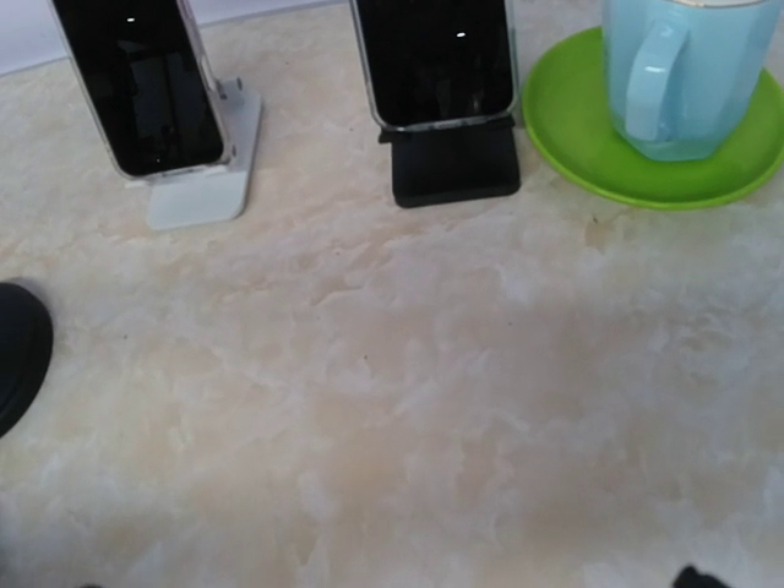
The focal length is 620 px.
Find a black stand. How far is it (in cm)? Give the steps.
Pixel: (461, 164)
Opposite edges: (393, 170), (516, 155)
Span in pixels = sqrt((516 - 393)^2 + (170 - 155)^2) = 124 px
Real span ≈ 6.9 cm
Distance from the camera = focal length * real span / span in pixels = 620 * 6.9 / 124 = 34.5 cm
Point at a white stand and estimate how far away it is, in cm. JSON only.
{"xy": [211, 195], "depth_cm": 37.1}
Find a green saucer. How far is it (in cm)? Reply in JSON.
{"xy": [565, 101], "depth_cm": 35.0}
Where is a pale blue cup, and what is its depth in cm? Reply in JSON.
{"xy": [684, 60], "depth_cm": 23.6}
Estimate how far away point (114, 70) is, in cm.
31.1
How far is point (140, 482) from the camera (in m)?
0.291
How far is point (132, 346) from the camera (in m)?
0.334
